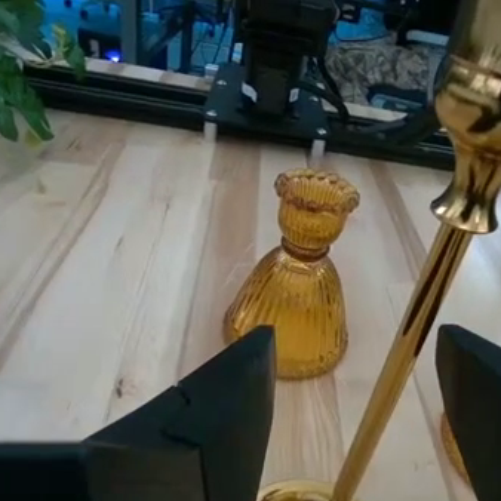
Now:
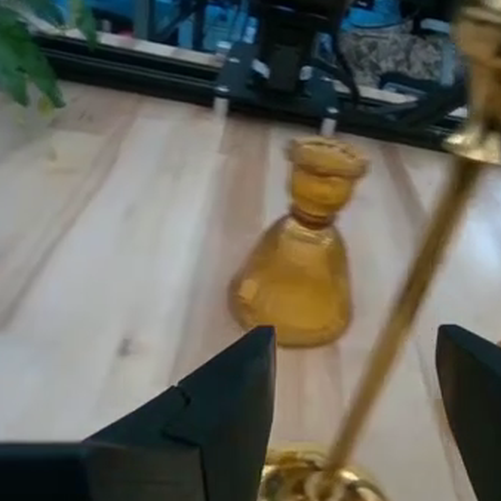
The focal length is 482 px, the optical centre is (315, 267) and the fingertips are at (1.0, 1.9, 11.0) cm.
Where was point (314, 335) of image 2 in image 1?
[310, 367]
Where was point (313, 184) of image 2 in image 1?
[304, 218]
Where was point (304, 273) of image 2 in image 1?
[298, 305]
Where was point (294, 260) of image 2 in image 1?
[287, 292]
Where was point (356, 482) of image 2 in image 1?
out of view
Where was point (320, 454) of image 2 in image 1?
[321, 494]
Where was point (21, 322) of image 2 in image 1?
[13, 365]
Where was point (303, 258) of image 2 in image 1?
[296, 290]
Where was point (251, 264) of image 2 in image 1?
[244, 298]
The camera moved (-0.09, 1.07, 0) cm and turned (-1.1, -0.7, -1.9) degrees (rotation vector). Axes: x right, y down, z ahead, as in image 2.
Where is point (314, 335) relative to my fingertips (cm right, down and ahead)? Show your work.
Match in image 1: (310, 367)
Lens distortion: small
With the camera's turn undone = (310, 367) rotated by (1.1, 0.7, 1.9) degrees = (313, 357)
Shift in y = 357 - 335 = 22 px
Pixels from centre = 357 - 267 = 90 px
Depth = (focal length × move down - pixels from centre × move ahead) / shift = (482 × 1.07 - 90 × 0) / 22 = (515.74 - 0) / 22 = 515.74 / 22 = 23.4 cm
Right of the camera = (x - centre x) × depth / focal length = (314 - 315) × 23.4 / 482 = 0.0 cm
Down from the camera = (y - centre y) × depth / focal length = (335 - 267) × 23.4 / 482 = 3.3 cm
From the fingertips = (right, down, depth) - fingertips = (0.0, 3.3, 23.4) - (1.0, 1.9, 11.0) = (-1.0, 1.4, 12.4) cm
Between the fingers? no
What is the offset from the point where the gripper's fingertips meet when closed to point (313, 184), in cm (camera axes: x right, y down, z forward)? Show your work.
Match in image 1: (304, 218)
Lens distortion: small
With the camera's turn undone = (304, 218) rotated by (1.1, 0.7, 1.9) degrees = (312, 208)
Shift in y = 208 - 184 = 24 px
Pixels from centre = 208 - 267 = -59 px
Depth = (focal length × move down - pixels from centre × move ahead) / shift = (482 × 1.07 - (-59) × 0) / 24 = (515.74 - 0) / 24 = 515.74 / 24 = 21.5 cm
Right of the camera = (x - centre x) × depth / focal length = (313 - 315) × 21.5 / 482 = -0.1 cm
Down from the camera = (y - centre y) × depth / focal length = (184 - 267) × 21.5 / 482 = -3.7 cm
From the fingertips = (right, down, depth) - fingertips = (-0.1, -3.7, 21.5) - (1.0, 1.9, 11.0) = (-1.1, -5.6, 10.5) cm
Between the fingers? no
